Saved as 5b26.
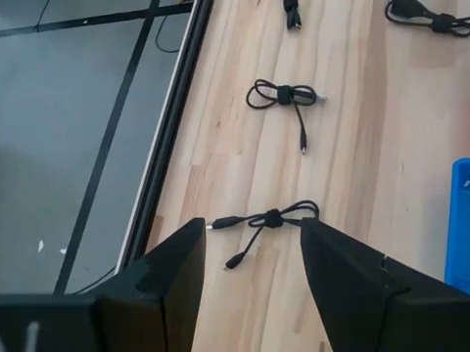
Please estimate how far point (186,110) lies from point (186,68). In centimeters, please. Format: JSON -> {"answer_cm": 6.6}
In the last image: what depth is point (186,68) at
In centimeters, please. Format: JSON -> {"answer_cm": 48.5}
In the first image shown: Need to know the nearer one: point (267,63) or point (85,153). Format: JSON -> {"answer": "point (267,63)"}
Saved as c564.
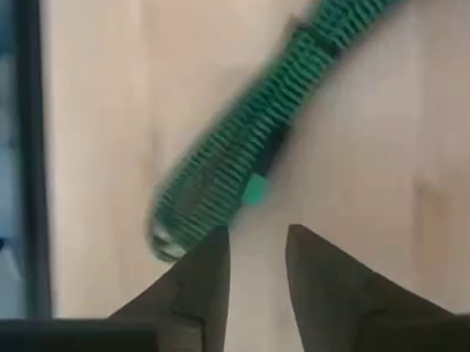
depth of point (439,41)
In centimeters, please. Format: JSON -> {"answer_cm": 11.9}
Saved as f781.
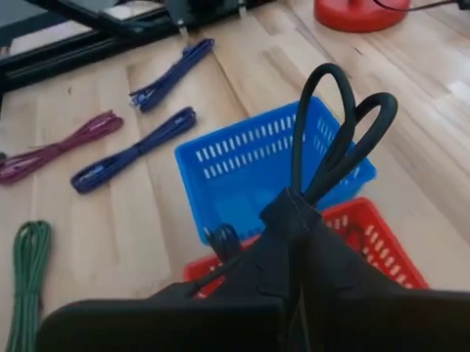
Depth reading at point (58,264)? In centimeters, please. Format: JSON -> {"answer_cm": 32.7}
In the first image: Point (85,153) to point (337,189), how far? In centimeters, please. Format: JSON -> {"answer_cm": 161.8}
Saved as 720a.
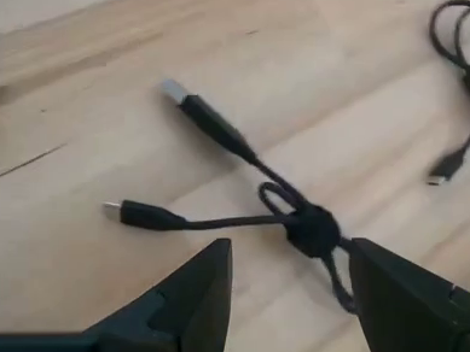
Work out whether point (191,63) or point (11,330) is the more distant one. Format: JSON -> {"answer": "point (191,63)"}
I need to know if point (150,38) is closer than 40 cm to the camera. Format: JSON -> {"answer": true}
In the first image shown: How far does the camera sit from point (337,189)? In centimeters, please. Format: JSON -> {"answer_cm": 36.5}
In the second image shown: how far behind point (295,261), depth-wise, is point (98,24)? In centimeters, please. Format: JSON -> {"answer_cm": 6.3}
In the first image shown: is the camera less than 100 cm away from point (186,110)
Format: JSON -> {"answer": true}
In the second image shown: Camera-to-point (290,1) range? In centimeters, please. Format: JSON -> {"answer_cm": 13.2}
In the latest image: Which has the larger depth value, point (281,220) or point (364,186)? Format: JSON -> {"answer": "point (364,186)"}
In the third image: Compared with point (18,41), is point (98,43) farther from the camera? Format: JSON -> {"answer": false}
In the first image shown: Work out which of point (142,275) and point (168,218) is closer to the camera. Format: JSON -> {"answer": "point (142,275)"}
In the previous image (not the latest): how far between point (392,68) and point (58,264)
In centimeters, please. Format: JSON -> {"answer_cm": 45.4}
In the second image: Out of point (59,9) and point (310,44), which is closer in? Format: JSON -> {"answer": "point (310,44)"}
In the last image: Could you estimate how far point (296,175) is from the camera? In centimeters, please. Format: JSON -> {"answer_cm": 18.7}
